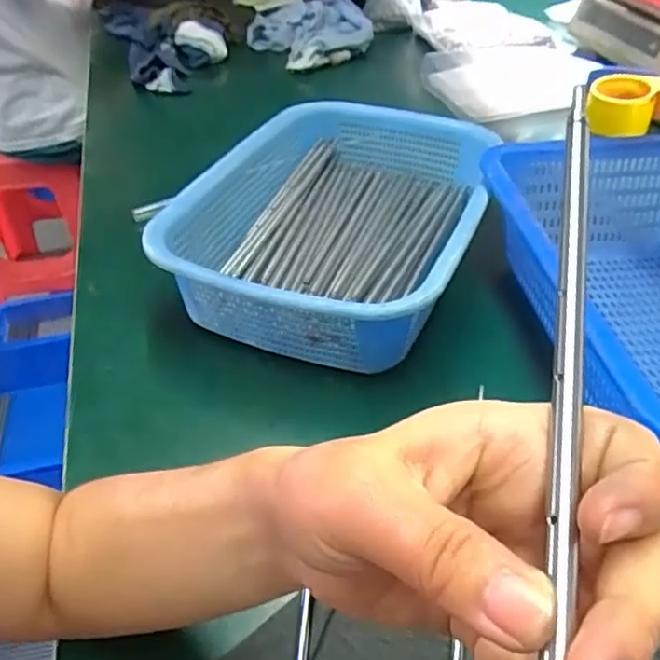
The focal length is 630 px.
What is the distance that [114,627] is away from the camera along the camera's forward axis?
0.30 m

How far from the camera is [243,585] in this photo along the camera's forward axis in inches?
9.52

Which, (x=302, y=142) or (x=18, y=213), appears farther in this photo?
(x=18, y=213)

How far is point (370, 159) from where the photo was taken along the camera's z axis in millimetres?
685

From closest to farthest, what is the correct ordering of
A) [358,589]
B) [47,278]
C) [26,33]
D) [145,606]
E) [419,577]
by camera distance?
1. [419,577]
2. [358,589]
3. [145,606]
4. [26,33]
5. [47,278]

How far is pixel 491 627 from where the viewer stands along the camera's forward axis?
0.14 metres

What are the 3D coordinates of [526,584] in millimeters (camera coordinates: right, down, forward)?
(44, 57, 141)

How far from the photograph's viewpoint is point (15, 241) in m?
1.60

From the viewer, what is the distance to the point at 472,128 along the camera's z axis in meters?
0.64

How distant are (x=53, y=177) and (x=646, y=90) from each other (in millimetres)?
1045

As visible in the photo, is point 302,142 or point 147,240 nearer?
point 147,240

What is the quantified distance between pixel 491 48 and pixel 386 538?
3.073 ft

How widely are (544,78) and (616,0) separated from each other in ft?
0.50

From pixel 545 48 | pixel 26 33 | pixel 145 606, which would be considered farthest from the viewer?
pixel 26 33

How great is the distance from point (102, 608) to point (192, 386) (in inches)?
8.44

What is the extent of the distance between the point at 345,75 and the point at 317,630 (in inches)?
33.19

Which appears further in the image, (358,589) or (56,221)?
(56,221)

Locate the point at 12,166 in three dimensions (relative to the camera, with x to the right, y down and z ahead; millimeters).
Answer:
(-616, -318, 1222)

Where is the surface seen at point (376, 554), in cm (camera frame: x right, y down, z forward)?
(1.2, 5.5, 15.8)

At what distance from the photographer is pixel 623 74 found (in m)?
0.81

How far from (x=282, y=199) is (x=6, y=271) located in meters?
1.02

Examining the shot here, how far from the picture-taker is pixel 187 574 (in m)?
0.26

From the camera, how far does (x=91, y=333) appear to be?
0.52 metres
